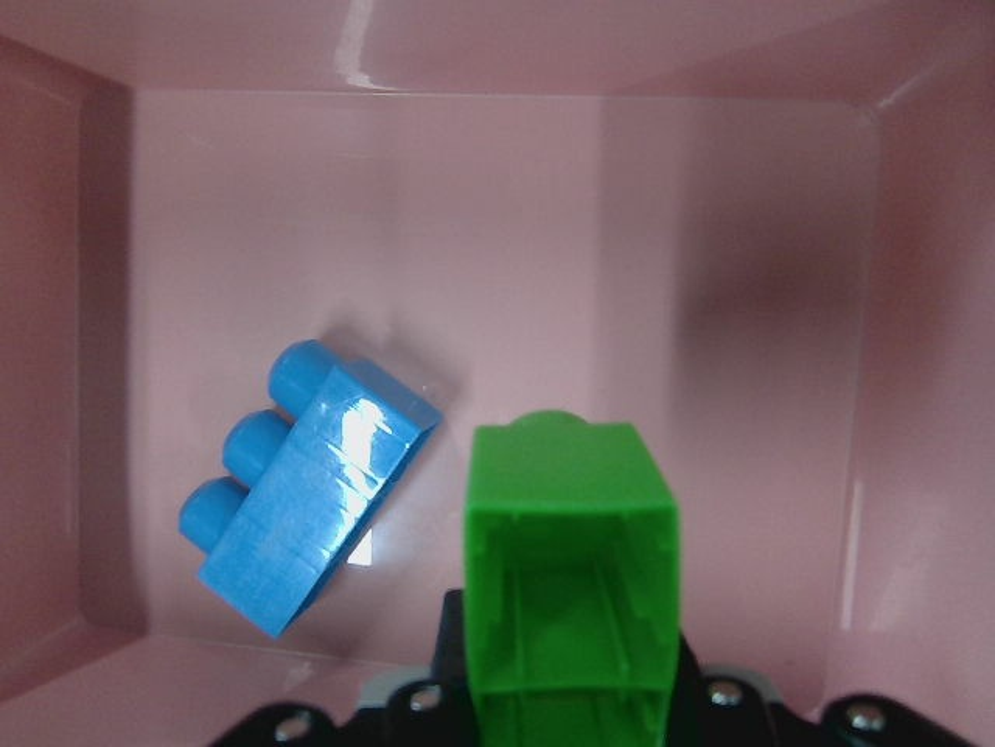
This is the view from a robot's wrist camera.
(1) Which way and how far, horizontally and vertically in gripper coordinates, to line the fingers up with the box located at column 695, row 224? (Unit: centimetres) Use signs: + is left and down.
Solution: -5.8, -9.9
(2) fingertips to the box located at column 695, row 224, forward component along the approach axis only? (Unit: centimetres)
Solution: 11.1
